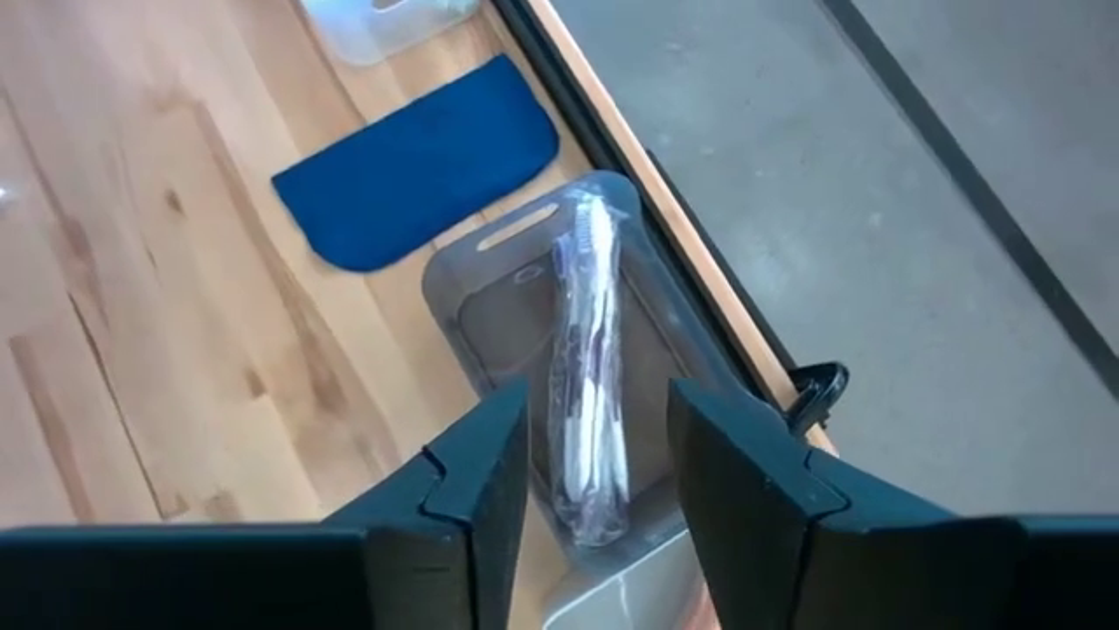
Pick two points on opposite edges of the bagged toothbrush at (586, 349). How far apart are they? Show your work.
Actual size ≈ 20.1 cm
Edge pixels: (584, 189), (589, 544)
Apparent size = √((589 − 584)² + (544 − 189)²) = 355 px
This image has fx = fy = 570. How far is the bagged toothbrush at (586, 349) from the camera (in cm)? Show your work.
Distance = focal length × actual size ÷ apparent size = 570 × 20.1 ÷ 355 = 32.3 cm
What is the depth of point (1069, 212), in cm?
139.6
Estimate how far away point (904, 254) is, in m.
1.335
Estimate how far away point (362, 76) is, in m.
0.429
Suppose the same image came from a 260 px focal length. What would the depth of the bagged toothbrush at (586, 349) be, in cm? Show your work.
Distance = focal length × actual size ÷ apparent size = 260 × 20.1 ÷ 355 = 14.7 cm
